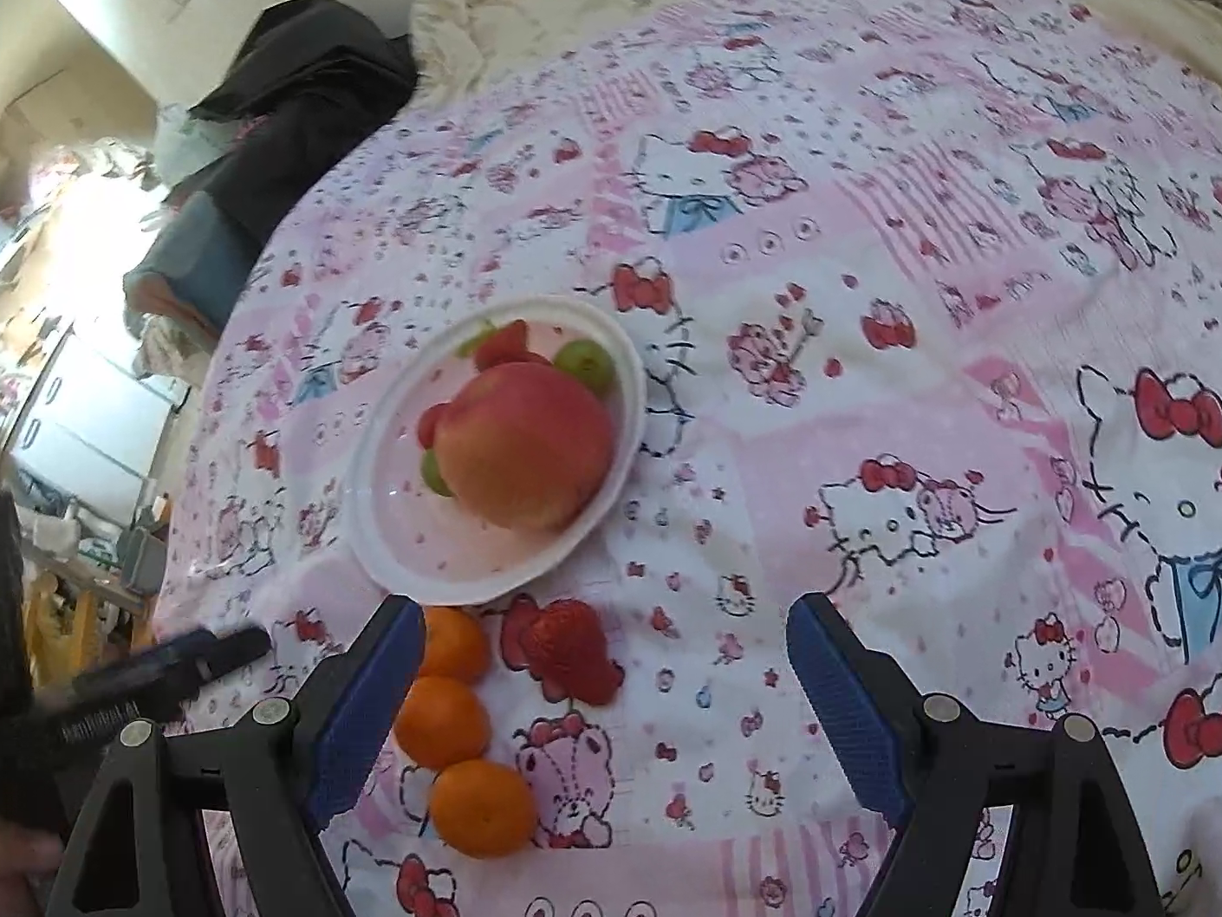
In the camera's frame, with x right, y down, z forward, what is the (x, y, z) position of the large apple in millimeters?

[-35, -2, 229]

